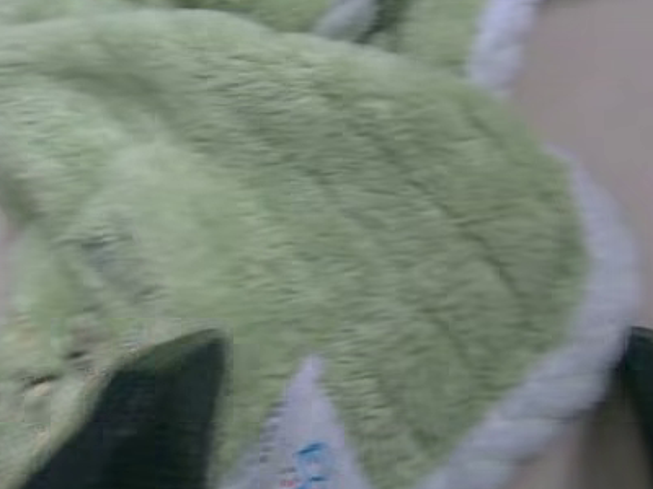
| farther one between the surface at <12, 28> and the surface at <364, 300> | the surface at <12, 28> |
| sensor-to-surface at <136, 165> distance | 12.7 cm |
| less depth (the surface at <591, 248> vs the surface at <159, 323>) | the surface at <591, 248> |
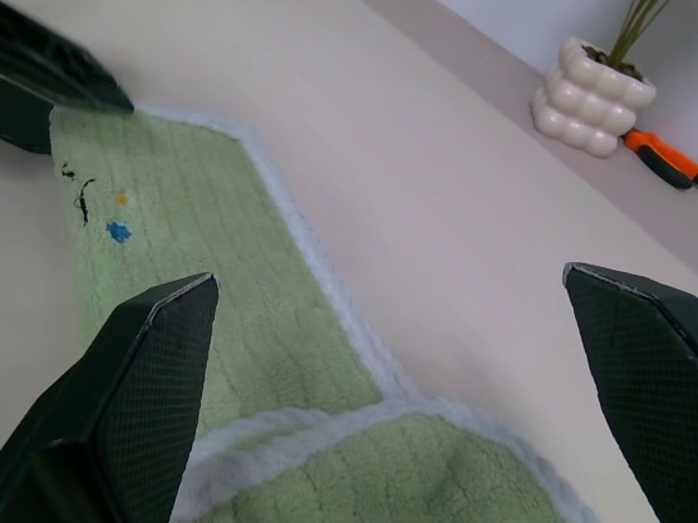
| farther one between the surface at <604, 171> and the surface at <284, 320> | the surface at <604, 171> |
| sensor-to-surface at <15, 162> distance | 21.4 cm |
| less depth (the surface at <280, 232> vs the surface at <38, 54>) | the surface at <38, 54> |
